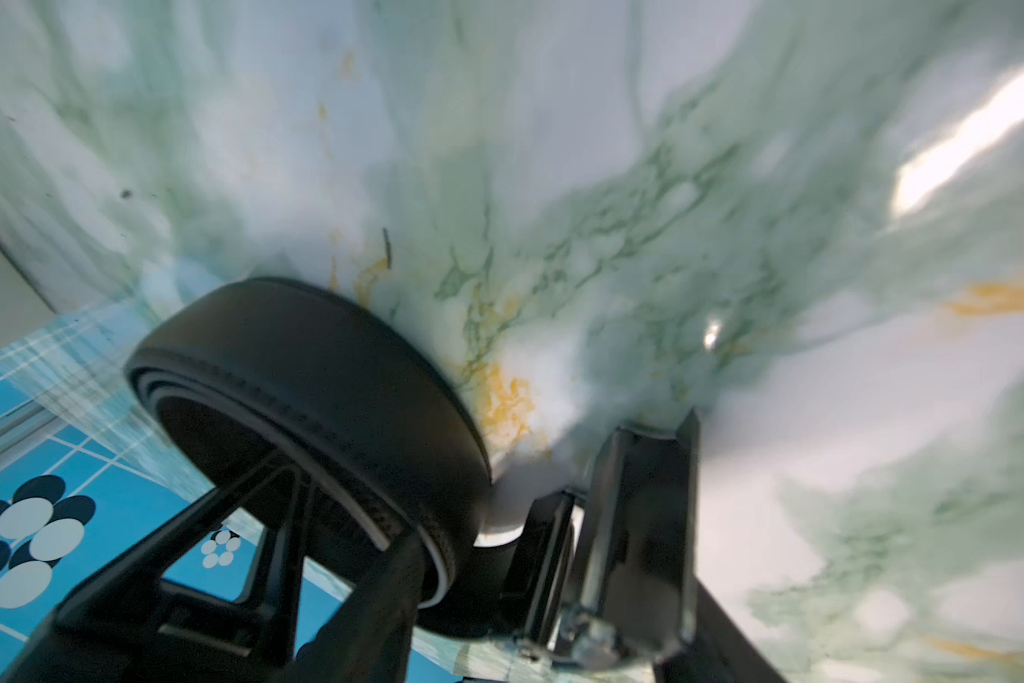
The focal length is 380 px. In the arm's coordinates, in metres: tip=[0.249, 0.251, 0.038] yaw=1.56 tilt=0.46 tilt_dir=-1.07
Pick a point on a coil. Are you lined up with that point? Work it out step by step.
Coil: at (318, 377)
Going straight down, the gripper lands at: (557, 456)
Gap right in the image ~ -0.052 m
Gap up in the image ~ 0.035 m
Image right, in the arm's axes = (cos(yaw), sin(yaw)) = (cos(1.56), sin(1.56)) = (0.011, 1.000)
Image up, in the arm's axes = (-sin(yaw), cos(yaw)) = (-1.000, 0.011)
Move = gap right * image right + gap up * image up = -0.052 * (0.011, 1.000) + 0.035 * (-1.000, 0.011) = (-0.036, -0.052) m
New position = tip + move = (0.249, 0.251) + (-0.036, -0.052) = (0.213, 0.199) m
Length of the move = sqrt((-0.036)**2 + (-0.052)**2) = 0.063 m
Lined up (within 0.02 m)? 0.063 >= 0.02, so no
